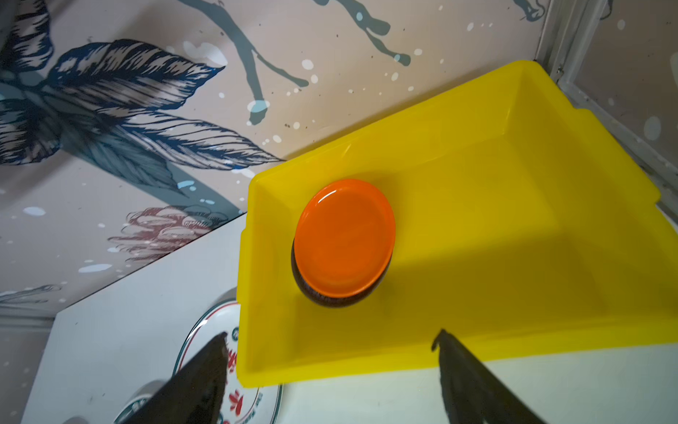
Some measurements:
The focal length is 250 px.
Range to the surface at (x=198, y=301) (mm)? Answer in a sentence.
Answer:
The surface at (x=198, y=301) appears at a camera distance of 440 mm.
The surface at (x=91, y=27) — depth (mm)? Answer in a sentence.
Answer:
The surface at (x=91, y=27) appears at a camera distance of 234 mm.
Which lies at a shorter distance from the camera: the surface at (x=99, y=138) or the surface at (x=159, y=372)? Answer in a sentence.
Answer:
Depth-wise, of the surface at (x=99, y=138) and the surface at (x=159, y=372), the nearer is the surface at (x=99, y=138).
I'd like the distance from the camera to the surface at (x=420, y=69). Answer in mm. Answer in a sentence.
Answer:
The distance between the camera and the surface at (x=420, y=69) comes out to 347 mm.
